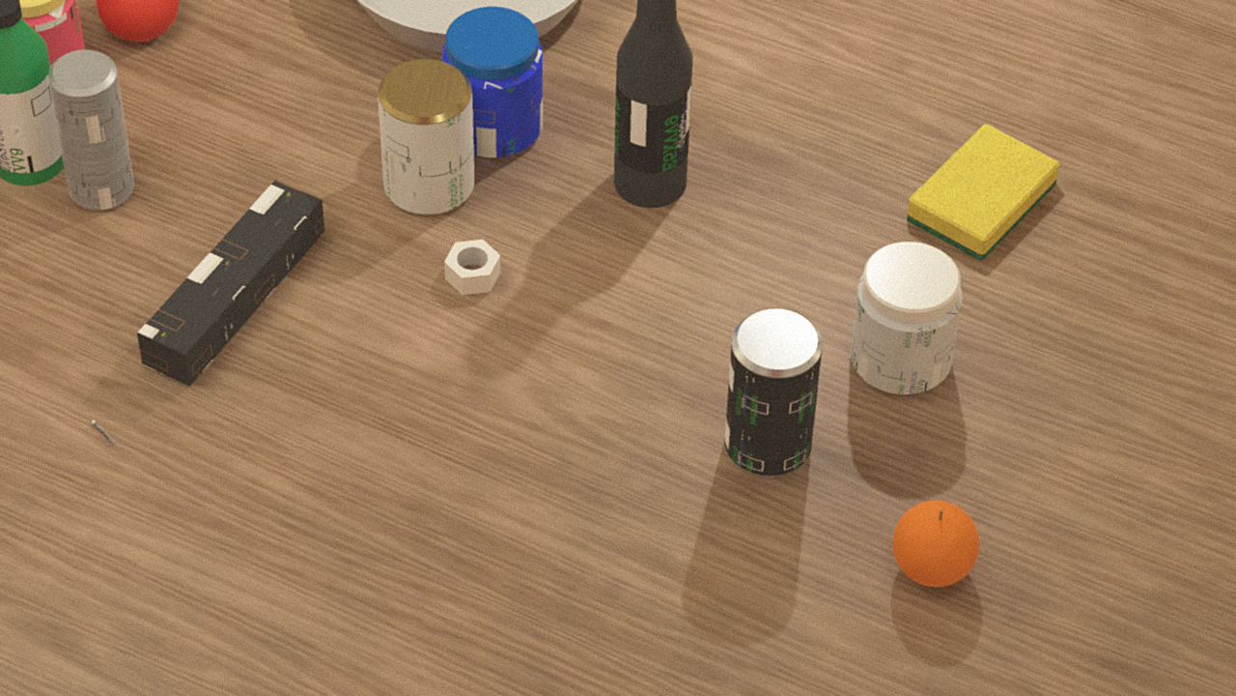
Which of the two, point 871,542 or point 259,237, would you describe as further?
point 259,237

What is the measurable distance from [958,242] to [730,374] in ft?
0.977

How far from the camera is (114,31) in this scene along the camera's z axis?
8.029ft

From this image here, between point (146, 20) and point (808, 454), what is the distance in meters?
0.696

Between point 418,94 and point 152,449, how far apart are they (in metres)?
0.351

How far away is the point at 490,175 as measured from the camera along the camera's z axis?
2.375 meters

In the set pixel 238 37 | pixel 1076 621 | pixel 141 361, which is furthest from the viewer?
pixel 238 37

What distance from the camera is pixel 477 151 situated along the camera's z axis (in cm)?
237.7

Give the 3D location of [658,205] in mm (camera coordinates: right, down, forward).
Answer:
(33, -116, 2352)

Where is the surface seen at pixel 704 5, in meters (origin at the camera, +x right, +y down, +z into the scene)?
(0.075, -0.298, 2.517)

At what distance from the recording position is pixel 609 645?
206.5cm

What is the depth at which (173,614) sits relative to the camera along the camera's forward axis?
6.813ft

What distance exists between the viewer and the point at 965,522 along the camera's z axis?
207.7 cm

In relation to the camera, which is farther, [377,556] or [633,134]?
[633,134]

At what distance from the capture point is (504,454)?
7.151 ft

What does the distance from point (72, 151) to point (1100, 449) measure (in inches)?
32.88

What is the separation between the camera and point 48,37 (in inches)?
92.95
